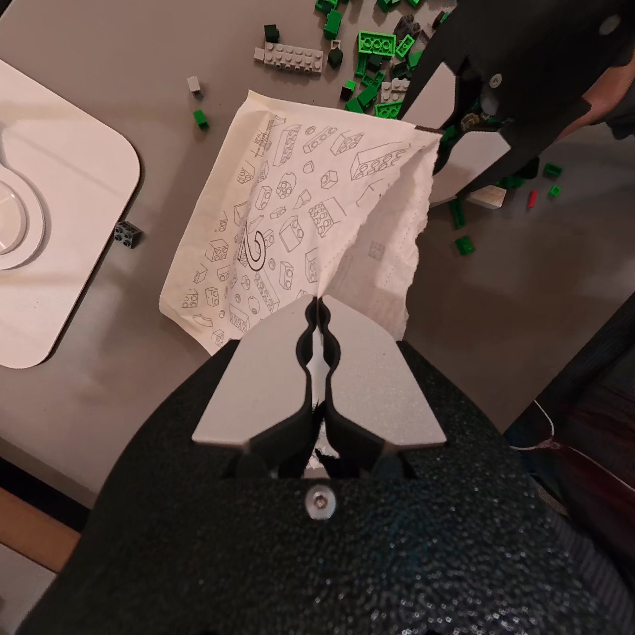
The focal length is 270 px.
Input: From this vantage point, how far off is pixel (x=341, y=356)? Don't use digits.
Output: eighty-nine millimetres
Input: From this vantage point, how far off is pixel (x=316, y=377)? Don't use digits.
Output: one hundred forty-six millimetres
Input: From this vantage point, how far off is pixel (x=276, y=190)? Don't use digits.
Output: one hundred sixty-nine millimetres
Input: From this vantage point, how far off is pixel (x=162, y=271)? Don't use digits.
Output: two hundred forty-one millimetres
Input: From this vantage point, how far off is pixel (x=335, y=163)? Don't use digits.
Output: one hundred forty-five millimetres
